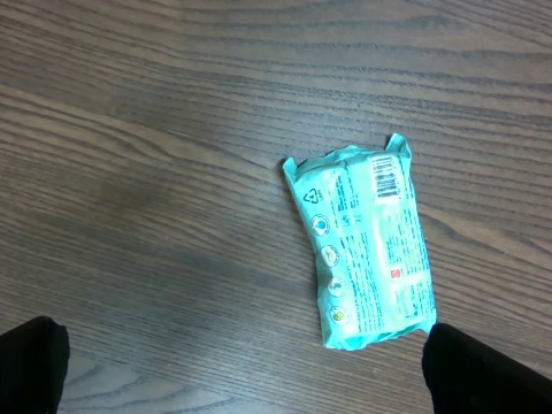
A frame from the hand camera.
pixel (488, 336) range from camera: 276 millimetres
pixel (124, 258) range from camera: 238 millimetres
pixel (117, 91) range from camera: 226 millimetres
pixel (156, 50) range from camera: 227 millimetres
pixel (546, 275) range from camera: 276 millimetres
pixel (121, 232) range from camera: 236 millimetres
